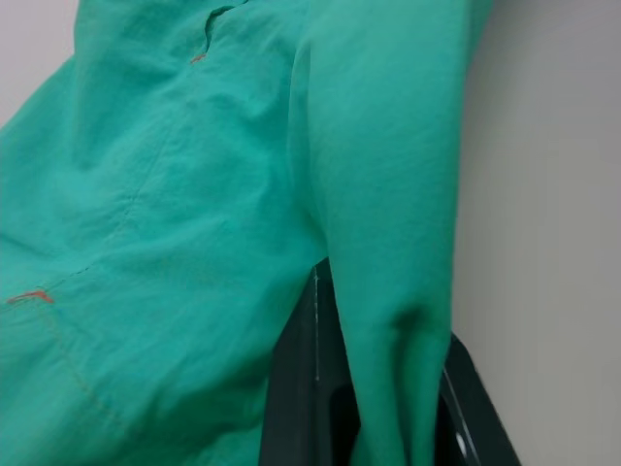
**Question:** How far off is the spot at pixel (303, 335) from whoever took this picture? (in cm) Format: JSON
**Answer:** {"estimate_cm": 6.4}

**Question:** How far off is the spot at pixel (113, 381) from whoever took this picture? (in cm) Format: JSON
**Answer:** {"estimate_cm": 7.6}

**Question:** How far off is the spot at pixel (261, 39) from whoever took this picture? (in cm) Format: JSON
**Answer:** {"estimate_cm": 11.7}

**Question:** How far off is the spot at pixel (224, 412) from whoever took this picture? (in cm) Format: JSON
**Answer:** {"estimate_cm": 7.6}

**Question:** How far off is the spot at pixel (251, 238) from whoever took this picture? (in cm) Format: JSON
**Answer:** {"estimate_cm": 9.3}

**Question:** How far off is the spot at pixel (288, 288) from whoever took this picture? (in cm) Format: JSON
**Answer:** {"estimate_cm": 8.6}

